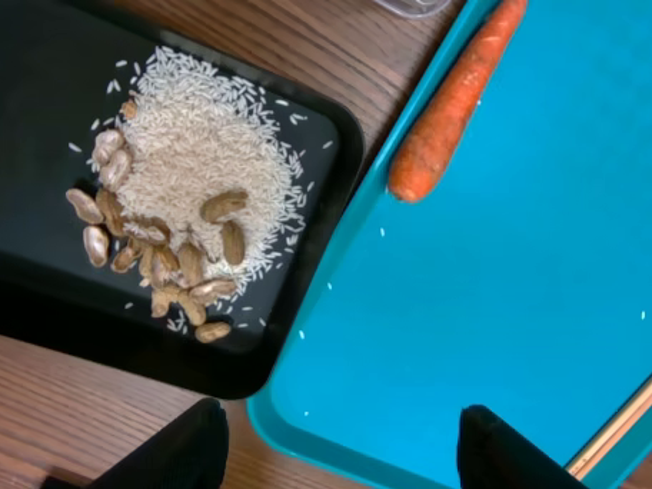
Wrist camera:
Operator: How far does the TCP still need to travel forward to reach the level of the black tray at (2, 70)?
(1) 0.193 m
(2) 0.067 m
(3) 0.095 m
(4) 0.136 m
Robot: 1
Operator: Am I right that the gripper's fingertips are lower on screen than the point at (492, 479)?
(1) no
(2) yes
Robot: 1
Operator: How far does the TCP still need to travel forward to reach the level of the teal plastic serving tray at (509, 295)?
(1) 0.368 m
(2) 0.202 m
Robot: 2
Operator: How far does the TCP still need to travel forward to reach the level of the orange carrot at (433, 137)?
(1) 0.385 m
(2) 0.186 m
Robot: 2
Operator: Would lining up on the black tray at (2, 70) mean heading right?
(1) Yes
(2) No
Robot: 2
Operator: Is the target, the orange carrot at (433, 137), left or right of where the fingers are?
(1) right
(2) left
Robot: 1
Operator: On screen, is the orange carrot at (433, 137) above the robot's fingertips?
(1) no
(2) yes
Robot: 2
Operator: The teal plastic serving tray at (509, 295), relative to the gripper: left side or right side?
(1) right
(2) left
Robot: 1
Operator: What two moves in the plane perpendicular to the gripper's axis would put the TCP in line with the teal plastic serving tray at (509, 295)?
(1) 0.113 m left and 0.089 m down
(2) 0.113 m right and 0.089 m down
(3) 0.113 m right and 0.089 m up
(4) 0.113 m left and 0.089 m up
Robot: 2
